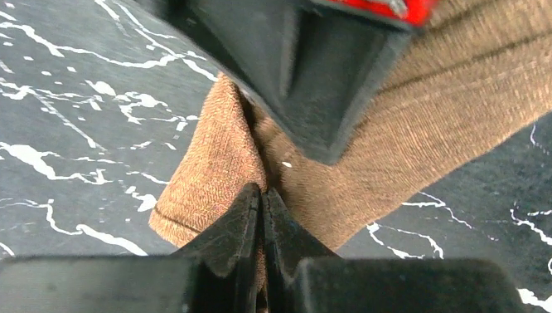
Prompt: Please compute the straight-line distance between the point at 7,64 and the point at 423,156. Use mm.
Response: 194 millimeters

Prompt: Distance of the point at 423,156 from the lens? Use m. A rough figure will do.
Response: 0.13 meters

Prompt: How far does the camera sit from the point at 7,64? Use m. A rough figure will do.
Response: 0.17 meters

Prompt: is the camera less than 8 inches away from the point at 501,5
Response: Yes

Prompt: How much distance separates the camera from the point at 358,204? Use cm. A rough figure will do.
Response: 15 centimeters

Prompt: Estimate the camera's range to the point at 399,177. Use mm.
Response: 140 millimeters

